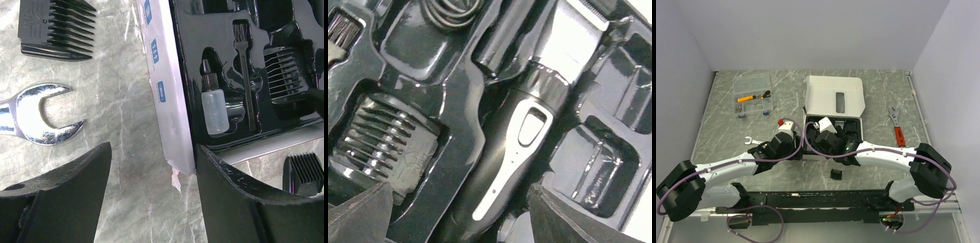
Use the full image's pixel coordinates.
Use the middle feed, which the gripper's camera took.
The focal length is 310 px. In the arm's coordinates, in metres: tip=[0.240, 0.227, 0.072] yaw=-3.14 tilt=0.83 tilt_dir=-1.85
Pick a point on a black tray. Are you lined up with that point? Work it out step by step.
Black tray: pixel (455, 150)
Spot straight below the gripper: (451, 184)
Gap right in the picture ≈ 0.002 m
Gap up in the picture ≈ 0.019 m
Picture right, in the arm's axes = (cos(yaw), sin(yaw)) = (cos(-3.14), sin(-3.14)) = (-1.000, -0.002)
Picture up, in the arm's axes = (-sin(yaw), cos(yaw)) = (0.002, -1.000)
Move = gap right × picture right + gap up × picture up = 0.002 × (-1.000, -0.002) + 0.019 × (0.002, -1.000) = (-0.002, -0.019) m
Goal = tip + move = (0.240, 0.227) + (-0.002, -0.019) = (0.238, 0.208) m
Distance to move = √((-0.002)² + (-0.019)²) = 0.019 m
Lined up (within 0.02 m)? 0.019 < 0.02, so yes
